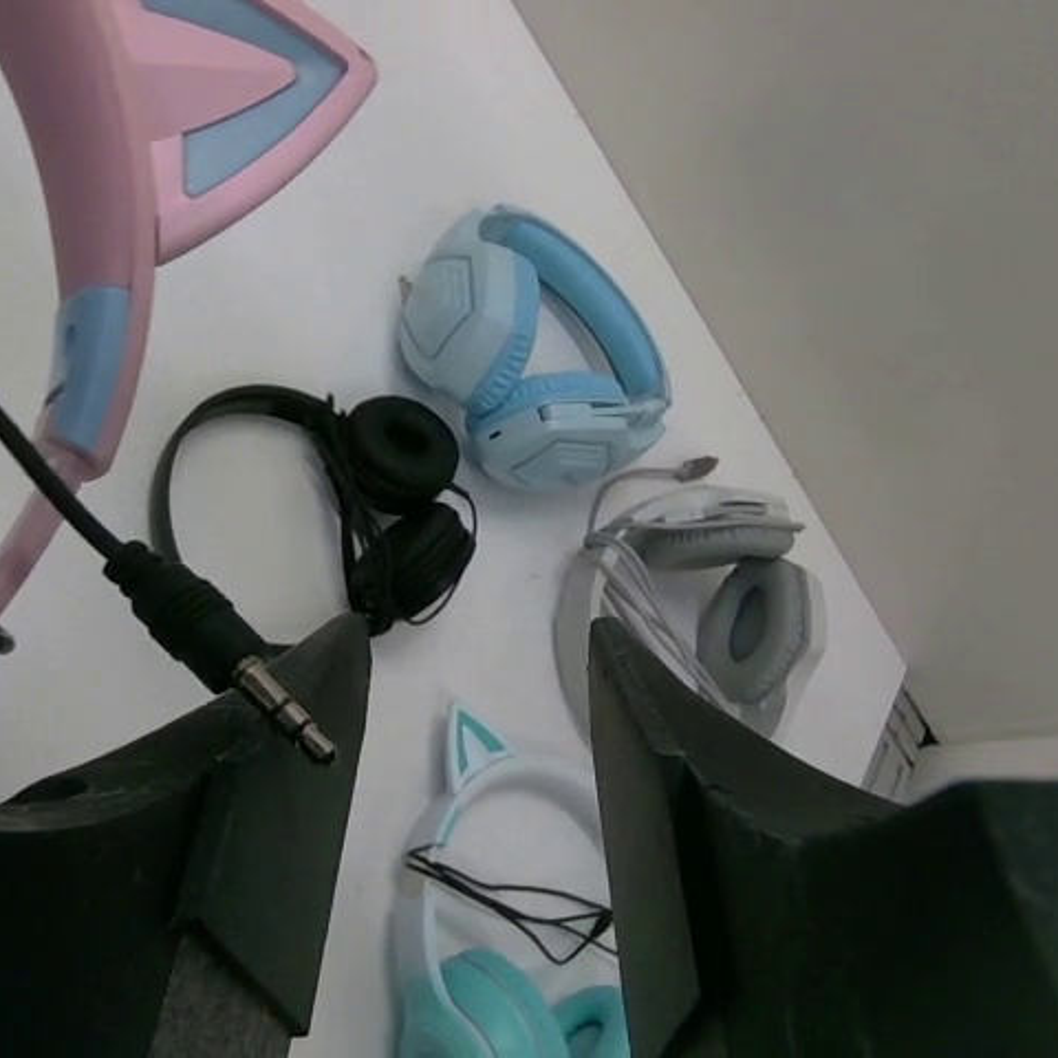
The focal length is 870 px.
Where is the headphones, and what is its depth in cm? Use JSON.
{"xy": [545, 430], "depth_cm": 50.8}
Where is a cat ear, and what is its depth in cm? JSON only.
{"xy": [472, 743], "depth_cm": 48.4}
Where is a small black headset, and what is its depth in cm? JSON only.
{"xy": [389, 452], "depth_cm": 47.1}
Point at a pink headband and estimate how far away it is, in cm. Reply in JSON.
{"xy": [120, 82], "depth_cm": 11.4}
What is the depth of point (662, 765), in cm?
8.2
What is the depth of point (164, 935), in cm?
6.4
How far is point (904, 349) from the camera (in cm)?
72.0
